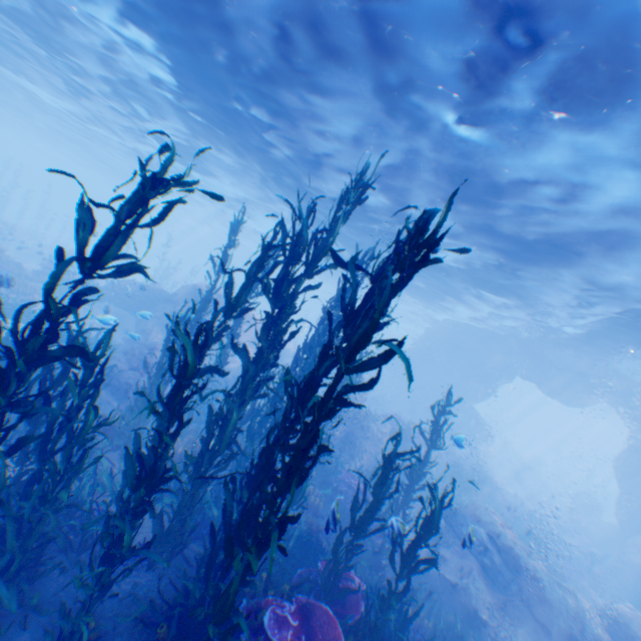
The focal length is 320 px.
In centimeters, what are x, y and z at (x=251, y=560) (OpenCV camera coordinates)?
(-76, 266, 355)

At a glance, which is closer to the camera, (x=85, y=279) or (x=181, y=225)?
(x=85, y=279)

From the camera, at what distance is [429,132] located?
31.2 feet

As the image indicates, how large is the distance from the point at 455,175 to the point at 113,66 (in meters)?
16.1

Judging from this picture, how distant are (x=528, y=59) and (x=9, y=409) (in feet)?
34.3

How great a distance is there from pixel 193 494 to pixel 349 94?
11057 mm

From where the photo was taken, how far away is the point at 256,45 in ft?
30.8

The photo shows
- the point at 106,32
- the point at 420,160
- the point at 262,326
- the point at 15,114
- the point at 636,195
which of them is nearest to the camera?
the point at 262,326

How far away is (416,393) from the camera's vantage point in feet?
110

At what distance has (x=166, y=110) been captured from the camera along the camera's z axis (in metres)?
16.7

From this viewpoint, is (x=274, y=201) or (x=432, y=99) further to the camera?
(x=274, y=201)

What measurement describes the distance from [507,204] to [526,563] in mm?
12763

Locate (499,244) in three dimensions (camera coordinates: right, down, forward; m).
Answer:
(7.80, -3.30, 13.98)

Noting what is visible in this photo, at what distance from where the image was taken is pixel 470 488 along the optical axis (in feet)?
63.6

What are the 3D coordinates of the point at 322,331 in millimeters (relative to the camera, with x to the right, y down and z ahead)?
(45, 315, 9586)

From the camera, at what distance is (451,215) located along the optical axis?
13.5 meters

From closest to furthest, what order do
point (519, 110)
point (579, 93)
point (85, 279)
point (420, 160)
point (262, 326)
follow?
point (85, 279), point (262, 326), point (579, 93), point (519, 110), point (420, 160)

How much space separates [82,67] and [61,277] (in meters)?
20.0

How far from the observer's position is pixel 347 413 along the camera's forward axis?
17500mm

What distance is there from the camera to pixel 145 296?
20891mm

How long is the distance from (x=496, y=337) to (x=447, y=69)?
27449mm

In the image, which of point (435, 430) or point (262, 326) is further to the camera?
point (435, 430)

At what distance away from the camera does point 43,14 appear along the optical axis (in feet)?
43.4
